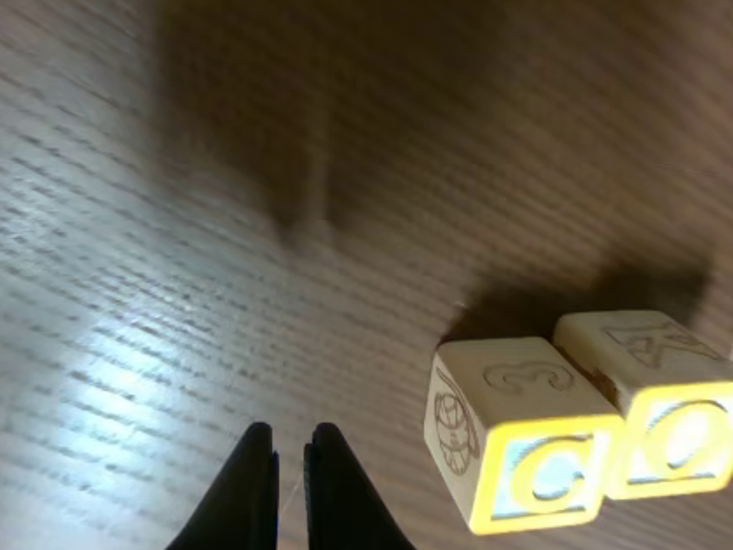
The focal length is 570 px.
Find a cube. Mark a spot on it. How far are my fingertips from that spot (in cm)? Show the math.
Where the fingertips would meet: pixel (281, 456), depth ≈ 9.5 cm
Cube: pixel (520, 428), depth ≈ 11.1 cm
Ahead = object depth - fingertip depth = 11.1 - 9.5 = 1.6 cm
Right of the fingertips ≈ 4.7 cm
Down from the fingertips ≈ 0.0 cm
Straight-line distance = √(ahead² + right² + down²) = √(1.6² + 4.7² + 0.0²) = 5.0 cm
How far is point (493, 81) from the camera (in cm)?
11.4
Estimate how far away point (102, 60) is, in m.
0.10
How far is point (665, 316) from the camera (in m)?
0.14
